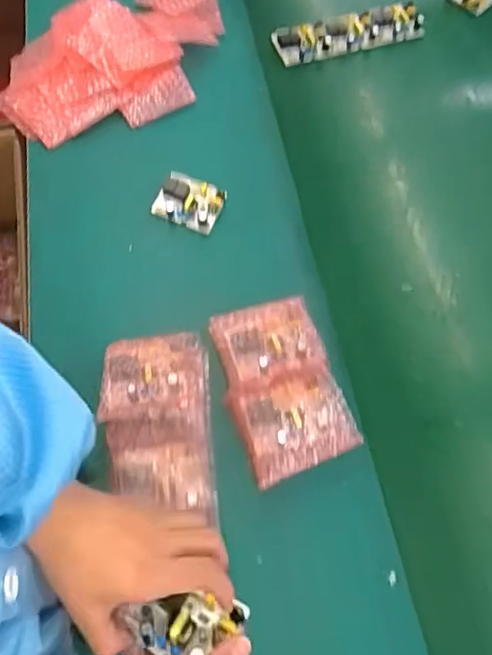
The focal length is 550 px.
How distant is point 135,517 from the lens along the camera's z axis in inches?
17.15

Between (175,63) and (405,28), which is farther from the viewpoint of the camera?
(405,28)

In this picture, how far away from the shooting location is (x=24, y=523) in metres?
0.350

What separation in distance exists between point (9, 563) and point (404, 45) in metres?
0.885

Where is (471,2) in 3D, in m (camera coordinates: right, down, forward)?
(0.383, -0.552, 0.908)

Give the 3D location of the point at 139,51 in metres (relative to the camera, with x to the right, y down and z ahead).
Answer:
(-0.148, -0.383, 0.708)

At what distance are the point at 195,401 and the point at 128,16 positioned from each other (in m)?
0.545

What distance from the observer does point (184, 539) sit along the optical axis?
43.8 cm

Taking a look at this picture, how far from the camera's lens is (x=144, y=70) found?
71.6cm

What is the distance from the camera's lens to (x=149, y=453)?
585mm

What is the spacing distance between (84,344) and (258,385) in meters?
0.508

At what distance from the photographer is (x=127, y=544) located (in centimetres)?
41.4

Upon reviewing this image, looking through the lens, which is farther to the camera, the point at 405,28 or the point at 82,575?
the point at 405,28

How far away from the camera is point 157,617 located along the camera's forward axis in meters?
0.457

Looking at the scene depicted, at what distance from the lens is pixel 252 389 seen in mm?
592

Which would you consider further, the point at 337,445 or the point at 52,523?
the point at 337,445

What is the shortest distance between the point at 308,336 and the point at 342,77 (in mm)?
458

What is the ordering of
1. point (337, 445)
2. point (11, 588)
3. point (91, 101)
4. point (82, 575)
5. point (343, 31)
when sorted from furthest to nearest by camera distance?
point (343, 31)
point (91, 101)
point (337, 445)
point (82, 575)
point (11, 588)

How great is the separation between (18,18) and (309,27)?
781 millimetres

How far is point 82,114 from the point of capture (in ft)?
2.336

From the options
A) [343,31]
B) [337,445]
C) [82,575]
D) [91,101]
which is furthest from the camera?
[343,31]

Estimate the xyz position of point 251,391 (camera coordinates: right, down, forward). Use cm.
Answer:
(0.3, 6.4, 59.2)

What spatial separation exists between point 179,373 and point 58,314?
0.499 m
